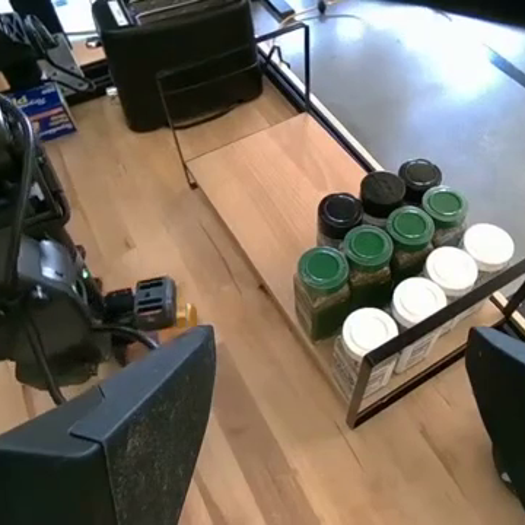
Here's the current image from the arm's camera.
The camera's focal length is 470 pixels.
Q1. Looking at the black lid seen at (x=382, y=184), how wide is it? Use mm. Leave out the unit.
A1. 42

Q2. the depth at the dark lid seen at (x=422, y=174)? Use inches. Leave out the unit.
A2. 18.6

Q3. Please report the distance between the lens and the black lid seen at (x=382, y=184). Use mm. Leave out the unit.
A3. 460

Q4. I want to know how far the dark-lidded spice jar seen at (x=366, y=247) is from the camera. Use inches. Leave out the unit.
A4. 16.6

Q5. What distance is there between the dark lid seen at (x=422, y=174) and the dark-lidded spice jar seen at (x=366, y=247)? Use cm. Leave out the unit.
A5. 11.0

